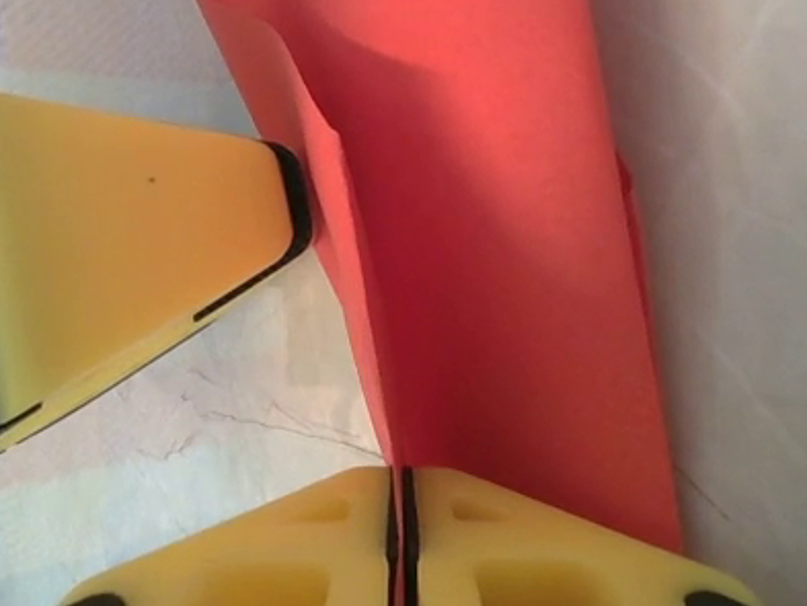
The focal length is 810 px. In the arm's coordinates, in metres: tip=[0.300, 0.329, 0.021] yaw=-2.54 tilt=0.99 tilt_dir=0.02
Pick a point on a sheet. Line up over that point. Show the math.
Sheet: pixel (460, 118)
Going straight down, the gripper lands at: (478, 484)
Error right in the image ~ 0.011 m (measured in the arm's xy plane; from this camera angle, the point appears left of the landing spot)
Error up in the image ~ 0.043 m
Image right, in the arm's axes = (cos(yaw), sin(yaw)) = (cos(-2.54), sin(-2.54)) = (-0.824, -0.566)
Image up, in the arm's axes = (-sin(yaw), cos(yaw)) = (0.566, -0.824)
Move = error right * image right + error up * image up = 0.011 * (-0.824, -0.566) + 0.043 * (0.566, -0.824) = (0.015, -0.042) m
Target = tip + move = (0.300, 0.329) + (0.015, -0.042) = (0.315, 0.287) m
Distance to move = sqrt(0.015**2 + (-0.042)**2) = 0.045 m
Lined up to begin with (within 0.02 m)? 0.045 >= 0.02, so no
